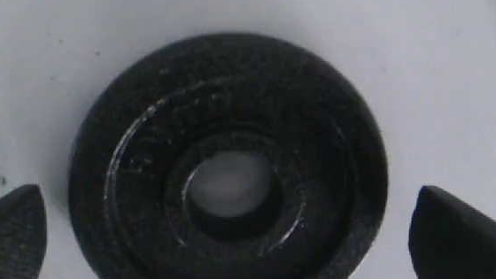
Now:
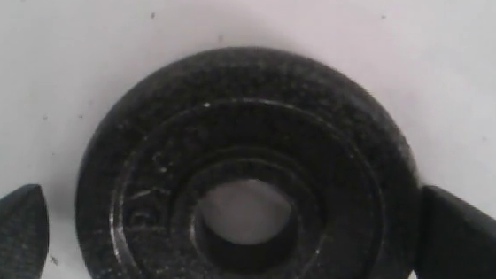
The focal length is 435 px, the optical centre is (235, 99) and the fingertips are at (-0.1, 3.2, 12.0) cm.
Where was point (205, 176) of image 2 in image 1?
[199, 148]
